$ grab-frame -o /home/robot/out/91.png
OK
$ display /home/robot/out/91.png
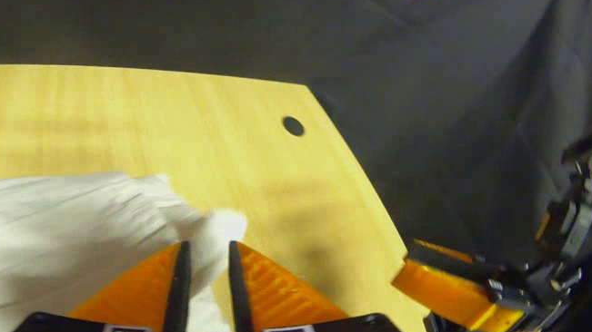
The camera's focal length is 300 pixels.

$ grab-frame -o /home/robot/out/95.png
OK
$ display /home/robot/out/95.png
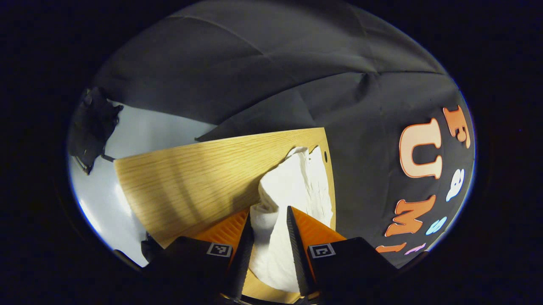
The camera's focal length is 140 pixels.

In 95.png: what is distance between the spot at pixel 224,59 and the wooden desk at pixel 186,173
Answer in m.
~0.490m
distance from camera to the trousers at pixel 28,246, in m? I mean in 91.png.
It's 0.192m away.
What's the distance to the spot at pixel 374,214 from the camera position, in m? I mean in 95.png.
I'd estimate 0.586m.
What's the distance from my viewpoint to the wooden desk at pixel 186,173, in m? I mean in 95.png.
The wooden desk at pixel 186,173 sits about 0.105m away.
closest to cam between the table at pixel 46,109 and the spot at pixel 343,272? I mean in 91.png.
Should be the table at pixel 46,109.
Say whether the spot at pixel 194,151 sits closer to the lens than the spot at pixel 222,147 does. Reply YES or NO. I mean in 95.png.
YES
